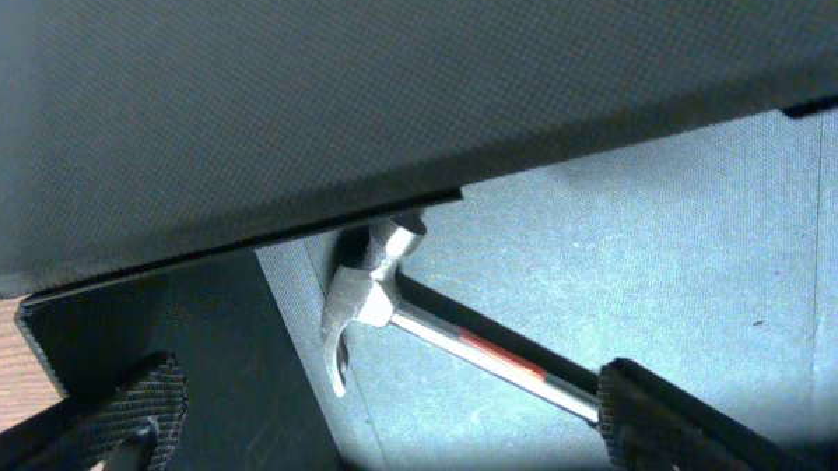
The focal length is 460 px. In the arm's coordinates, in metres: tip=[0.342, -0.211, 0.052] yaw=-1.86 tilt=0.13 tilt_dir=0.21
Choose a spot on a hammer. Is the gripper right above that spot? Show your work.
Hammer: pixel (364, 301)
Where the gripper would land: (402, 265)
Gap right in the image ≈ -0.012 m
Gap up in the image ≈ -0.013 m
Image right, in the arm's axes = (cos(yaw), sin(yaw)) = (cos(-1.86), sin(-1.86)) = (-0.285, -0.958)
Image up, in the arm's axes = (-sin(yaw), cos(yaw)) = (0.958, -0.285)
Move = gap right × image right + gap up × image up = -0.012 × (-0.285, -0.958) + (-0.013) × (0.958, -0.285) = (-0.009, 0.015) m
Target = tip + move = (0.342, -0.211) + (-0.009, 0.015) = (0.333, -0.196) m
Distance to move = √((-0.009)² + 0.015²) = 0.017 m
Lined up (within 0.02 m)? 0.017 < 0.02, so yes
